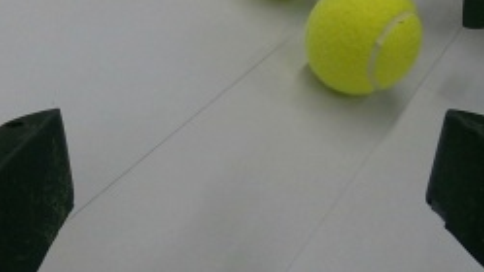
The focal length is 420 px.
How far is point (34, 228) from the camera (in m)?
0.082
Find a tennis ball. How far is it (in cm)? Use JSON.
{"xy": [364, 22], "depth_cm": 22.4}
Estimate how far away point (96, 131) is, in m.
0.225
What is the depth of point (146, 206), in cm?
20.1
